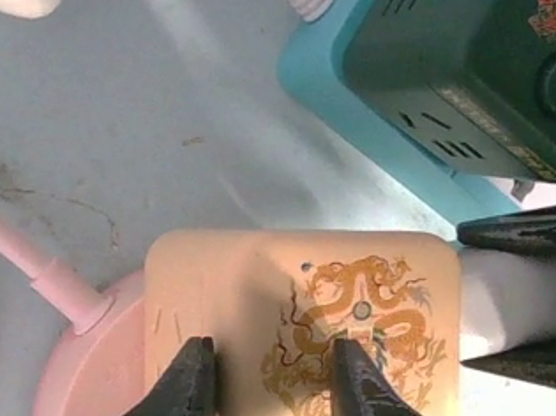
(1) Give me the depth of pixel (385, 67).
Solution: 188 mm
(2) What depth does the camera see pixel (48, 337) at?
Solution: 210 mm
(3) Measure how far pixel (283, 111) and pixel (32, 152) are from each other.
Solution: 76 mm
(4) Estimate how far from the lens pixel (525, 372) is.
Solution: 190 mm
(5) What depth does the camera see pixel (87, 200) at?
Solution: 214 mm
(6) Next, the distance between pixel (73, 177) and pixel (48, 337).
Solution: 45 mm
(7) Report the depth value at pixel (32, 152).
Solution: 208 mm
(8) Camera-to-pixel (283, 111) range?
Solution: 239 mm
